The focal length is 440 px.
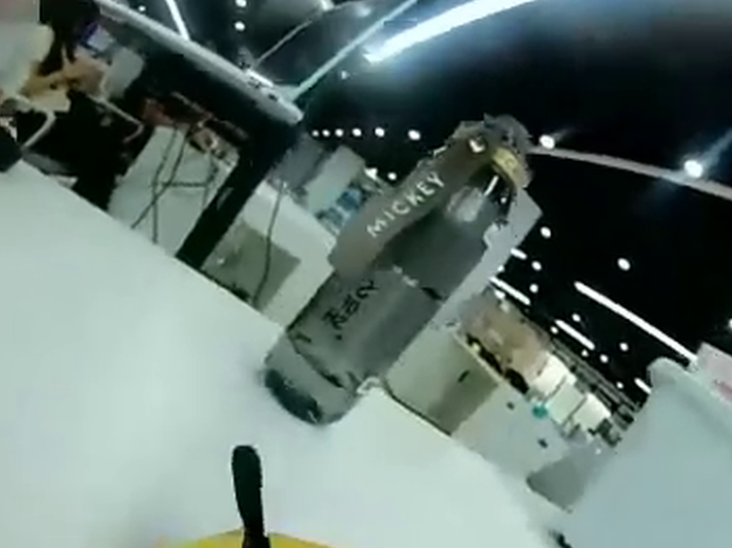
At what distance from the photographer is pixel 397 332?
28.2 cm

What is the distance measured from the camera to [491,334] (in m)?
4.04

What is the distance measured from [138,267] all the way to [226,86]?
26.3 centimetres

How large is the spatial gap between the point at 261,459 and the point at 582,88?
3686 mm

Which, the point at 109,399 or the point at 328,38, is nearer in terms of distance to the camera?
the point at 109,399

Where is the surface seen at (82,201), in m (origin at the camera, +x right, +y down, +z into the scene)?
(-0.244, -0.072, 0.327)

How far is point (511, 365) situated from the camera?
3.97m

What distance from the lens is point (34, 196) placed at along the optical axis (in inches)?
10.32

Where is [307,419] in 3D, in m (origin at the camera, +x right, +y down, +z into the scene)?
(-0.037, 0.098, 0.283)

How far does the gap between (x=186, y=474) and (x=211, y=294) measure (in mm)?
228

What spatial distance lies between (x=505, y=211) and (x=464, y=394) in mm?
3447

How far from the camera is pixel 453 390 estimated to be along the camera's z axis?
11.797ft

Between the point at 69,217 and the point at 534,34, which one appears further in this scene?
the point at 534,34

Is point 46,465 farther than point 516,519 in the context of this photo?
No

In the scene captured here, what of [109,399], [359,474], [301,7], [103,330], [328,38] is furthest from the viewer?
[301,7]

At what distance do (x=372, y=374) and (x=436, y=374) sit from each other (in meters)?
3.54

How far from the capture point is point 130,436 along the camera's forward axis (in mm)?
148

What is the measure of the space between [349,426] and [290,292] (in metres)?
1.66

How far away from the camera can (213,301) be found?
0.36 metres

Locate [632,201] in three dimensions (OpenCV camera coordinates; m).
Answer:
(2.610, -0.751, 3.662)

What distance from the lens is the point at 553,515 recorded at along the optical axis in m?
0.61

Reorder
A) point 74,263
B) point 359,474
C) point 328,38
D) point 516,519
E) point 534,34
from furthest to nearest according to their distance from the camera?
point 534,34 > point 328,38 > point 516,519 > point 359,474 > point 74,263

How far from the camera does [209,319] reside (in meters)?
0.31
